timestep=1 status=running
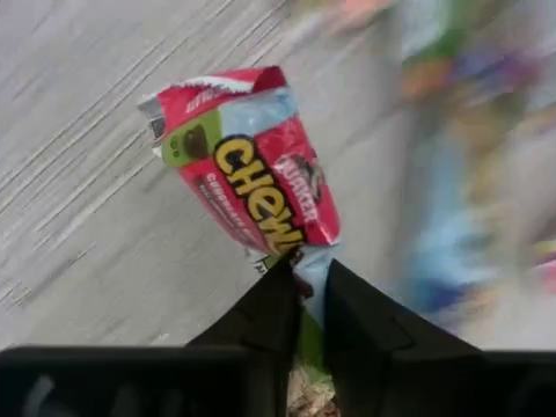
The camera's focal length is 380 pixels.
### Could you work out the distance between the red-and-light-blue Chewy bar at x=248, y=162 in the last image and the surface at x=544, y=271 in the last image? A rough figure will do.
19 cm

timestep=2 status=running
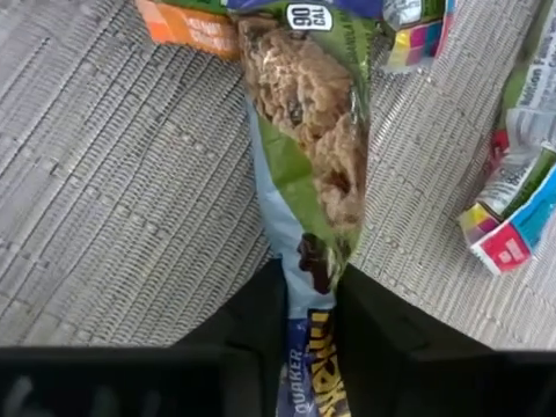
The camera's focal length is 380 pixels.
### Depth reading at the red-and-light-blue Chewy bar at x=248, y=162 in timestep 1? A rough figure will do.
8 cm

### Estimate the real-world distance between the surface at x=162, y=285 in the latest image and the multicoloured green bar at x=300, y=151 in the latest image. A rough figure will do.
5 cm

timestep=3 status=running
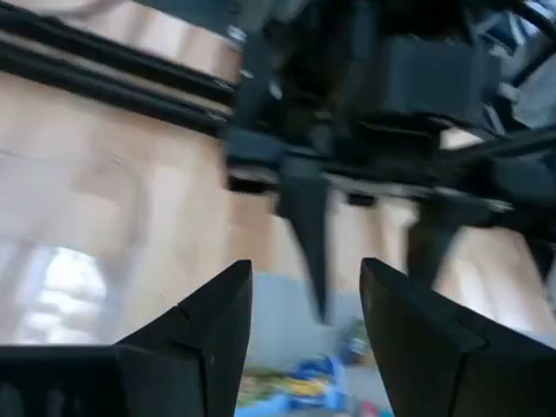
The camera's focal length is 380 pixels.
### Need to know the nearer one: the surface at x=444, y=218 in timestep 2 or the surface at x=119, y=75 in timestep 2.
the surface at x=119, y=75 in timestep 2

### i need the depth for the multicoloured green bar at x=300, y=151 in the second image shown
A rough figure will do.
9 cm

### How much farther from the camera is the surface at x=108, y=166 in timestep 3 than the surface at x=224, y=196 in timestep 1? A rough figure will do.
24 cm

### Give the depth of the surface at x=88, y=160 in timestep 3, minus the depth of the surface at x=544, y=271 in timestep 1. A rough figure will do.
13 cm

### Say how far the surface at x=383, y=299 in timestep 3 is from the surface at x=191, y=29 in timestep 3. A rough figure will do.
50 cm

